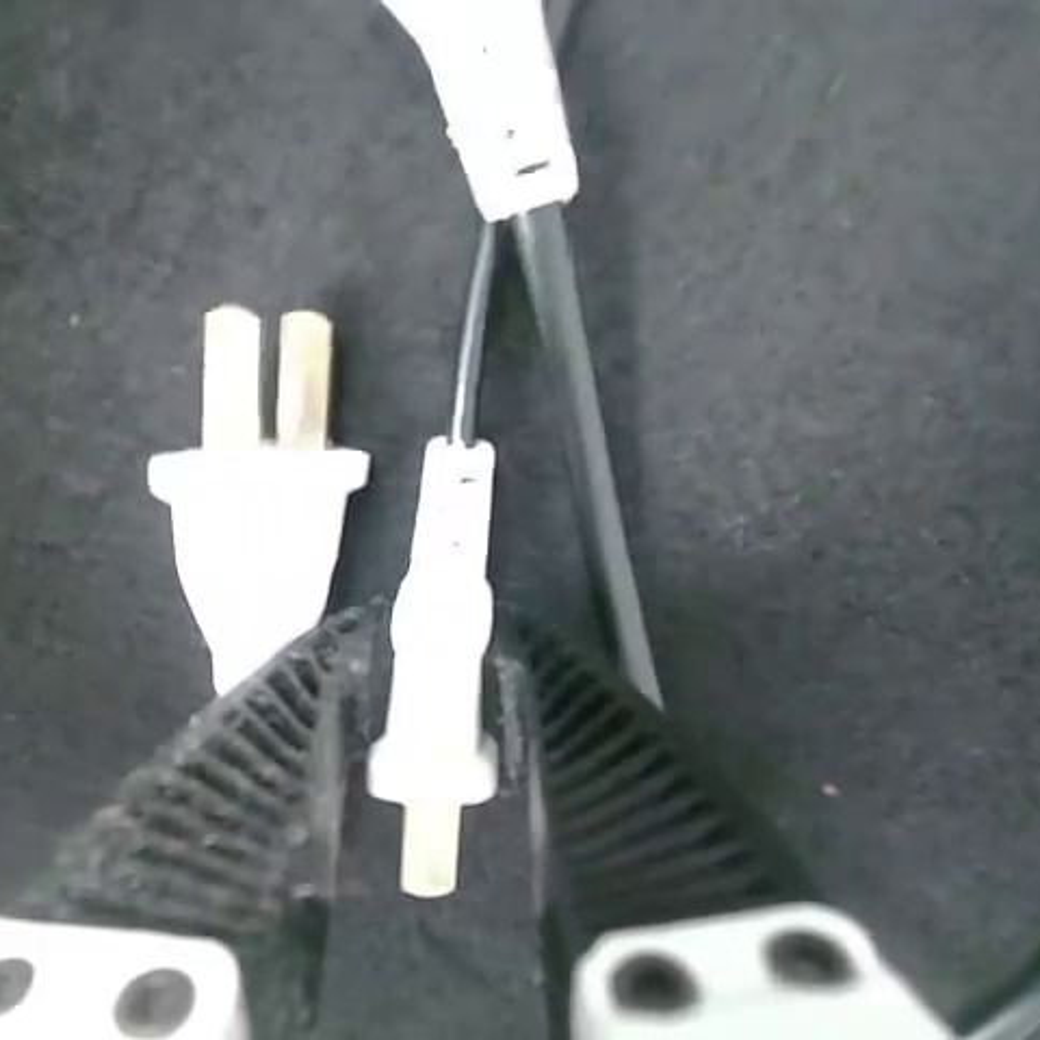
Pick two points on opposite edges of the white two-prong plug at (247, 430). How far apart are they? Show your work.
True size ≈ 3.8 cm
Edge pixels: (214, 311), (303, 630)
Apparent size = sqrt((303 - 214)^2 + (630 - 311)^2) = 331 px
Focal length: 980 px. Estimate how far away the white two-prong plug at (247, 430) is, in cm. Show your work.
Distance from the camera = focal length * true size / apparent size = 980 * 3.8 / 331 = 11.3 cm
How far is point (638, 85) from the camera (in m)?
0.102
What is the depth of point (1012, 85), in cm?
10.1
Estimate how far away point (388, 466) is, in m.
0.117
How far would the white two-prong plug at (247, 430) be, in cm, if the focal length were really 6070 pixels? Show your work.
Distance from the camera = focal length * true size / apparent size = 6070 * 3.8 / 331 = 69.7 cm
